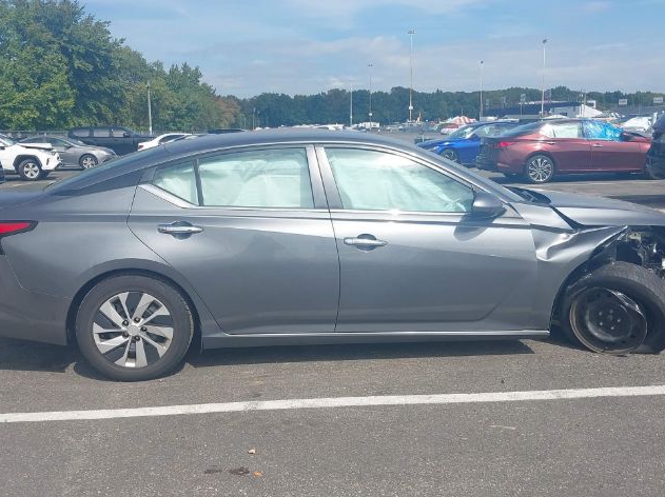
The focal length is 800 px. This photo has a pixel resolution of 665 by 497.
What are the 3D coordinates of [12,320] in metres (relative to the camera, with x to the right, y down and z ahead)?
(-2.05, 0.46, 5.04)

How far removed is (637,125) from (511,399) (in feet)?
122

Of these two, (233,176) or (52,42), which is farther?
(52,42)

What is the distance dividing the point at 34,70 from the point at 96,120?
5882 millimetres

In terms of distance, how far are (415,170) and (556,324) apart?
64.0 inches

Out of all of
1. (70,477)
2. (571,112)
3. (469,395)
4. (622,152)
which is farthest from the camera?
(571,112)

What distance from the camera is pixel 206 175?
525 centimetres

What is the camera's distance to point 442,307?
521cm

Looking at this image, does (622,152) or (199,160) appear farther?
(622,152)

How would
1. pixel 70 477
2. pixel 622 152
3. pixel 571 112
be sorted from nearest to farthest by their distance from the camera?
pixel 70 477, pixel 622 152, pixel 571 112

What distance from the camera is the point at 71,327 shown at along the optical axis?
5080 mm

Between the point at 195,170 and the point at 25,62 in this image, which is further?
the point at 25,62

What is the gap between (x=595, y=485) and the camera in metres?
3.67

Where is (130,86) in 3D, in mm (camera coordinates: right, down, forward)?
(-18694, -14947, 73182)

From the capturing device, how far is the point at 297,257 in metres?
5.03

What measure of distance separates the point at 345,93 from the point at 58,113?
65.6ft

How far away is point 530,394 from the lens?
15.7 ft

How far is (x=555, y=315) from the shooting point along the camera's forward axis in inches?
223

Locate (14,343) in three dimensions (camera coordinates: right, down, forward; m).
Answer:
(-2.37, 0.71, 5.87)

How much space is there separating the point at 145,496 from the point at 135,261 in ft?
5.69

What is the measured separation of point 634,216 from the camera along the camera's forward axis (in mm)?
5663

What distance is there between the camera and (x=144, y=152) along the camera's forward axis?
5.62 m

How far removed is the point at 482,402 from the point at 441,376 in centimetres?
47
